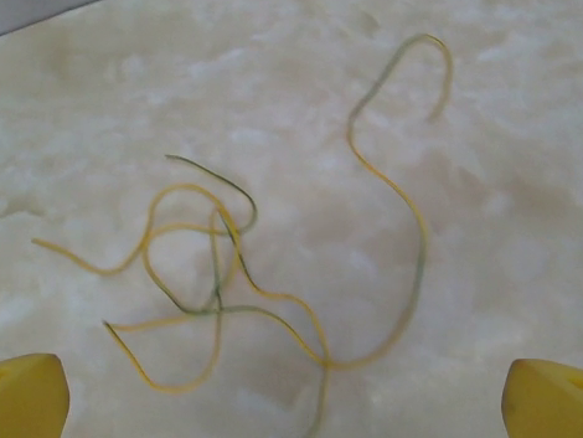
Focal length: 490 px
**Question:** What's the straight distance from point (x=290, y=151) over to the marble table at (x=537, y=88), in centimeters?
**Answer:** 15

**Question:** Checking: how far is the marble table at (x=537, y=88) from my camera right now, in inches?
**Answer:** 11

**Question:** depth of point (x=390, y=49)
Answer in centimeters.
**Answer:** 29

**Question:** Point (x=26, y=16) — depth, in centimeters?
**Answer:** 28

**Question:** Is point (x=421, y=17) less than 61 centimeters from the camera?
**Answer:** Yes.

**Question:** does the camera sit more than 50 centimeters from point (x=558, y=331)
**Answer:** No.

